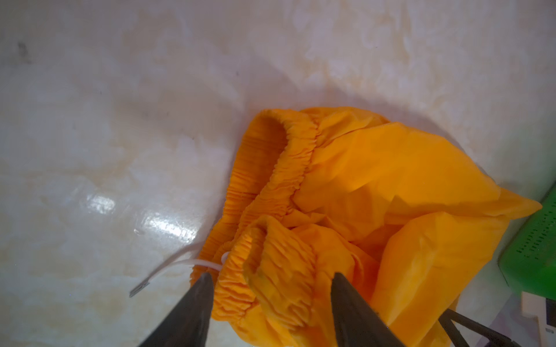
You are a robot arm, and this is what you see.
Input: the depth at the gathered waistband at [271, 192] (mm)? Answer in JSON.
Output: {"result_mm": 149}
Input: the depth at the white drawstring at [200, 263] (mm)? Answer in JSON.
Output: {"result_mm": 170}
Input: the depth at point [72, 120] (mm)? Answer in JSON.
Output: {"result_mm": 122}
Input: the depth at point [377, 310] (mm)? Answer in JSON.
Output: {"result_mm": 158}
